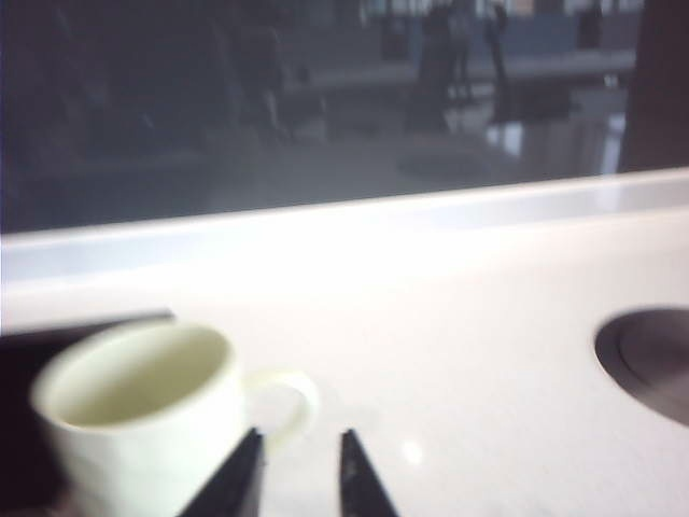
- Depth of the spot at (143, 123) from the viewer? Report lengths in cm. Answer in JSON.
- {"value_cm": 52.7}
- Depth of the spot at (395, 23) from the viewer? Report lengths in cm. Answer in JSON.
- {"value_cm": 52.8}
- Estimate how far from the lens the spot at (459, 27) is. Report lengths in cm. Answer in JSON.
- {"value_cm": 53.9}
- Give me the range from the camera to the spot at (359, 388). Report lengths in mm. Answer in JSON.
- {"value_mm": 357}
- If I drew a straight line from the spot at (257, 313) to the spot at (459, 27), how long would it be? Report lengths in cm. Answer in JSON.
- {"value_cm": 37.7}
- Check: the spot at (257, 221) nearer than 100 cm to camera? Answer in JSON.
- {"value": true}
